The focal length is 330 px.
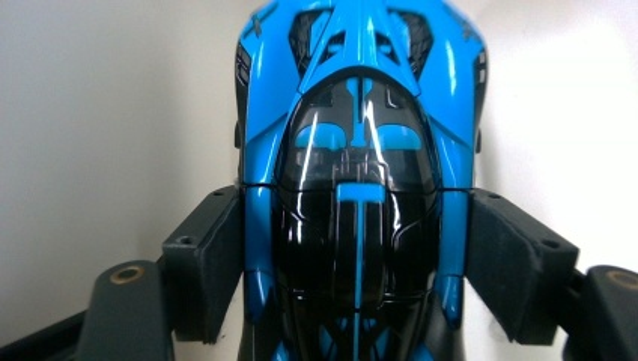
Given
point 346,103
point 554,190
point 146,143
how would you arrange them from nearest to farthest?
point 346,103, point 554,190, point 146,143

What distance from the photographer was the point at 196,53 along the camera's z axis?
205 millimetres

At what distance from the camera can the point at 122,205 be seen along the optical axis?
0.211 meters

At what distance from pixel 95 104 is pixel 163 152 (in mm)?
61

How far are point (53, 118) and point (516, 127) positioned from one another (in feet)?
0.951

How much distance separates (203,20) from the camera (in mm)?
205

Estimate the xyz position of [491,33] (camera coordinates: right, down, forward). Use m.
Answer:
(0.092, -0.078, 0.173)

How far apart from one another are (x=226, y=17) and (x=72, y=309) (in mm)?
215

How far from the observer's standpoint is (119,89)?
0.213 metres

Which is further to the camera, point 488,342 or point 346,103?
point 488,342

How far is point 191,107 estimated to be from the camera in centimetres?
20.4

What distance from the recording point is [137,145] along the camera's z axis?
8.26 inches

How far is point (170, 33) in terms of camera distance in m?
0.208

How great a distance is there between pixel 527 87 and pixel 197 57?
0.190m

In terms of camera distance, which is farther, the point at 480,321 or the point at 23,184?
the point at 23,184

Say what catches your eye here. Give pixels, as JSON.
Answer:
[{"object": "blue toy car", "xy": [360, 173]}]

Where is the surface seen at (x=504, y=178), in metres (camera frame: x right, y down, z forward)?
(0.096, -0.001, 0.167)

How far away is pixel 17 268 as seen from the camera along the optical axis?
0.224 metres
